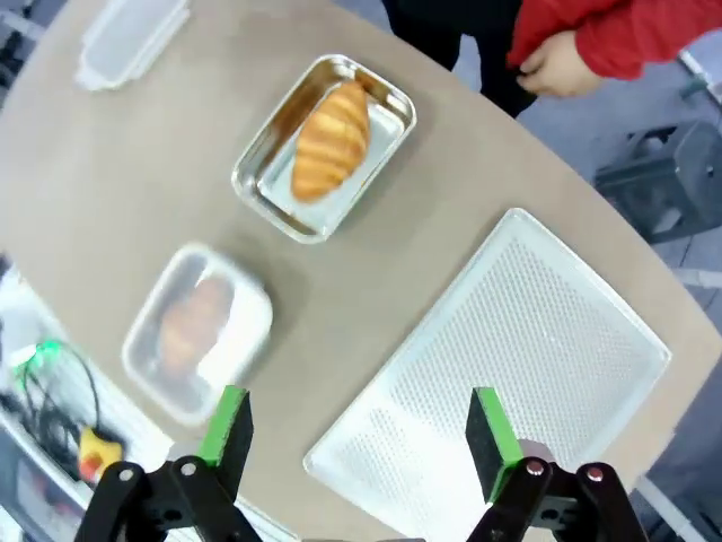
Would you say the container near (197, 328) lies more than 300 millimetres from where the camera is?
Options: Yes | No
Yes
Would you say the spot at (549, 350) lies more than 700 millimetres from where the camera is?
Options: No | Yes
No
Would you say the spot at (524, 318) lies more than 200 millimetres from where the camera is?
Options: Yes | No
Yes
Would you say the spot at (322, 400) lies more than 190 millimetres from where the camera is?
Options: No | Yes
Yes
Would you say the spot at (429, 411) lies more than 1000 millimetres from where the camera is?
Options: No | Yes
No
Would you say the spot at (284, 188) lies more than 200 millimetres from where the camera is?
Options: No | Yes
Yes
